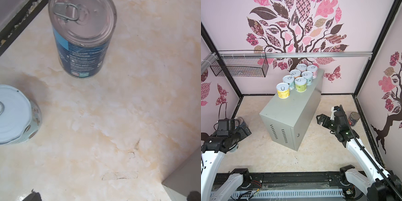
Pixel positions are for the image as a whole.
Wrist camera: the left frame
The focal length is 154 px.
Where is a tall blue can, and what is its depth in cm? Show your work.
Pixel: (83, 30)
Edge pixels: (53, 30), (113, 30)
Span in pixels = 113 − 53 = 60 px
Actual span ≈ 7.6 cm
Depth = focal length × actual span / span in pixels = 154 × 7.6 / 60 = 19.5 cm
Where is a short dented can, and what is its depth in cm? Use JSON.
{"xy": [2, 114], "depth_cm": 20.3}
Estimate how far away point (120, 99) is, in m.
0.306
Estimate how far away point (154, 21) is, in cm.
35.1
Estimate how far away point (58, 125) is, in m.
0.273
